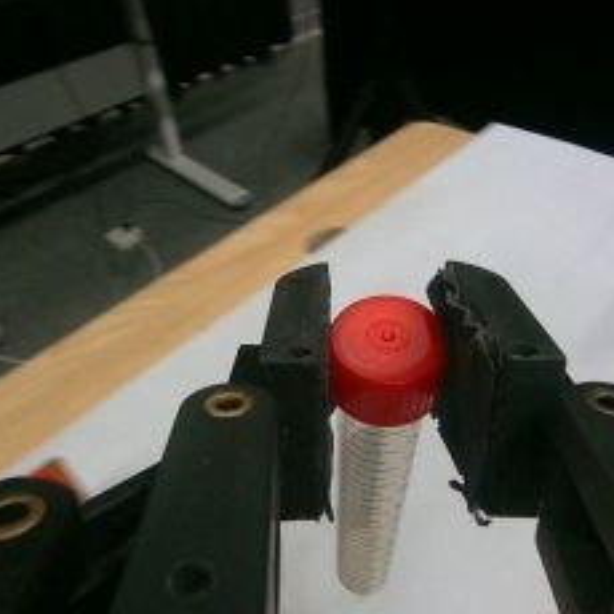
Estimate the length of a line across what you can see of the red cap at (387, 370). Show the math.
True size ≈ 2.1 cm
Opposite edges: (387, 297), (387, 425)
Size in the image = 425 - 297 = 128 px
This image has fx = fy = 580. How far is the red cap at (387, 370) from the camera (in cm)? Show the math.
Depth = focal length · true size / size in the image = 580 · 2.1 / 128 = 9.5 cm
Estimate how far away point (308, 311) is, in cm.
8.9
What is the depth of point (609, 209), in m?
0.496
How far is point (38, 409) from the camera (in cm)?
39.6
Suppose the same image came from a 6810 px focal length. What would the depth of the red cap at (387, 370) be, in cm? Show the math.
Depth = focal length · true size / size in the image = 6810 · 2.1 / 128 = 111.7 cm
